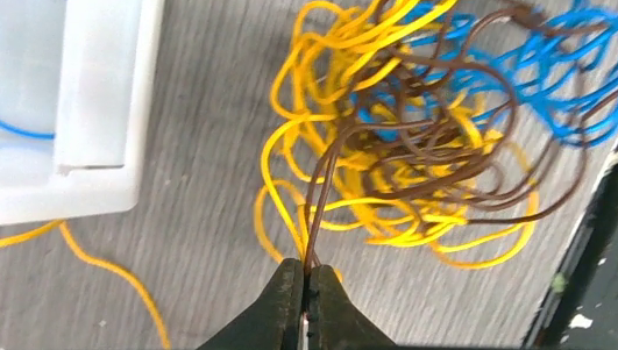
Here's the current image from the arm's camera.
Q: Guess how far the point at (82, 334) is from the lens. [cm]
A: 20.7
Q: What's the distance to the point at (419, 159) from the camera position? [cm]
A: 15.8
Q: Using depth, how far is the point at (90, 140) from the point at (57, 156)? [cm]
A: 1.0
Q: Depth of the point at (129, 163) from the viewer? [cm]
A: 16.1
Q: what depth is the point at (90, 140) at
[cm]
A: 15.1
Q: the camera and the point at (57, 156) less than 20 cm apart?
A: Yes.
